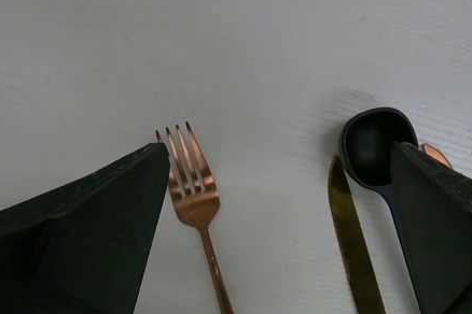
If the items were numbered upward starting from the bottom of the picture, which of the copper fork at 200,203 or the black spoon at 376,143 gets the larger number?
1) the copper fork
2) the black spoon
2)
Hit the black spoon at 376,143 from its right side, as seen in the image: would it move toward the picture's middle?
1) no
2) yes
2)
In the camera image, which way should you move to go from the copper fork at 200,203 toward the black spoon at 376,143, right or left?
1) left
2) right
2)
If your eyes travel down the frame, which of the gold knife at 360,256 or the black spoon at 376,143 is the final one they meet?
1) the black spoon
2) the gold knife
2)
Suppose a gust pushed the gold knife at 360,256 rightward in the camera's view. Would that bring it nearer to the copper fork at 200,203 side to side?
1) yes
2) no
2)
